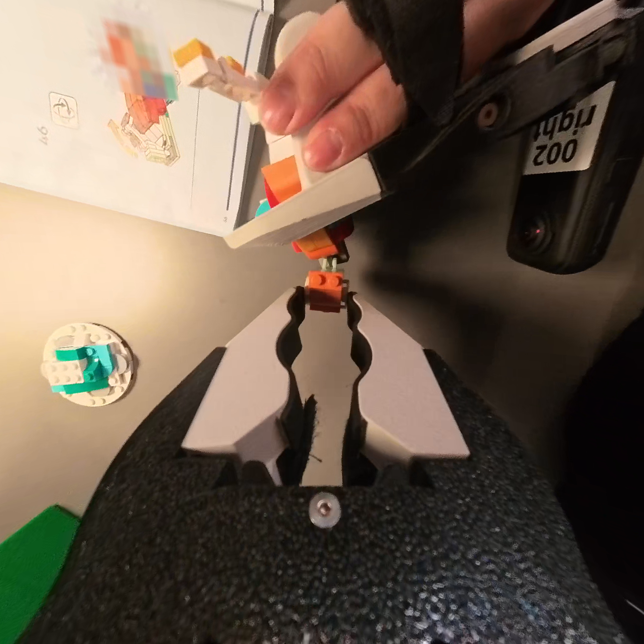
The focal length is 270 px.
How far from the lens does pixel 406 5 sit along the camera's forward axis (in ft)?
0.22

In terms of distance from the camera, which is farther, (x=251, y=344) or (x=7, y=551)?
(x=7, y=551)

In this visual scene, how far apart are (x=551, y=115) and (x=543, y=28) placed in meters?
0.03

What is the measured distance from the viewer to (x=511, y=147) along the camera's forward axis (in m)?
0.17

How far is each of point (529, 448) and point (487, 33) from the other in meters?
0.25

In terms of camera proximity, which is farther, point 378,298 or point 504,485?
point 378,298

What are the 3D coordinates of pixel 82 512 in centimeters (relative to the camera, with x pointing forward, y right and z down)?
(22.9, -20.3, 16.1)

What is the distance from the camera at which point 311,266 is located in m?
0.19

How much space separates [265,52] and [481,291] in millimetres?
201

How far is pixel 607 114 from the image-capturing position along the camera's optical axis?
0.11m

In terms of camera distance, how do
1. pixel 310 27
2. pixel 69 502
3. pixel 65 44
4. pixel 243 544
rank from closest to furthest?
pixel 243 544
pixel 310 27
pixel 65 44
pixel 69 502

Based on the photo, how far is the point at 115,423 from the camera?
0.21 metres

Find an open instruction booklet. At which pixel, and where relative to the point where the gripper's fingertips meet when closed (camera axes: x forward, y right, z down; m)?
(104, 139), offset (0.014, -0.134, -0.097)

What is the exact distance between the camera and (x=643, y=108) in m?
0.11

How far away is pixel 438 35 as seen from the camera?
0.233ft

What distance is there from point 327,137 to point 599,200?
126mm

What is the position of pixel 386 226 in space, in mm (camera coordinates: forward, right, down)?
(179, 43, -63)

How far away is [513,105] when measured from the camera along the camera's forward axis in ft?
0.26
